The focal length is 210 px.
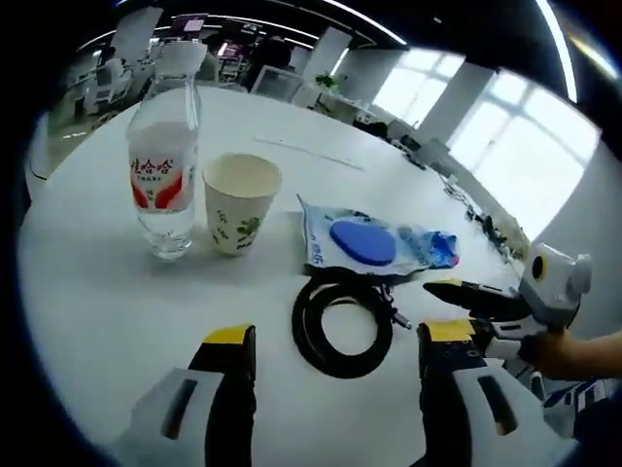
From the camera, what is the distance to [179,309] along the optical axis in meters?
0.128

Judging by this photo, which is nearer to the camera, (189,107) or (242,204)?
(189,107)

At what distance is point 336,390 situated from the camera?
0.467 feet

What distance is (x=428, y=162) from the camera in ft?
6.097

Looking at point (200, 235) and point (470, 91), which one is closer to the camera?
point (200, 235)

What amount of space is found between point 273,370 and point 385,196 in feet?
1.420

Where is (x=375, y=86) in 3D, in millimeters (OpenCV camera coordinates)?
(1028, -3531, 3688)

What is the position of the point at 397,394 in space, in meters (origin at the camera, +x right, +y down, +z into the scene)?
(0.067, 0.156, 0.157)

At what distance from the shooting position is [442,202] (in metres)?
0.746

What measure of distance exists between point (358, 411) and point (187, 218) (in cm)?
21.9

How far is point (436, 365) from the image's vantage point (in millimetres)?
63

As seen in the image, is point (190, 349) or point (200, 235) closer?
point (190, 349)

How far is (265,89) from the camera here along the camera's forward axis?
1.421 meters

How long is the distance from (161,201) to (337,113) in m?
4.160

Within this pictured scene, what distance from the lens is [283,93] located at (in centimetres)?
152.2

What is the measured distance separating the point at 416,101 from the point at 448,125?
0.955 meters

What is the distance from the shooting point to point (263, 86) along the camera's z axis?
1376mm

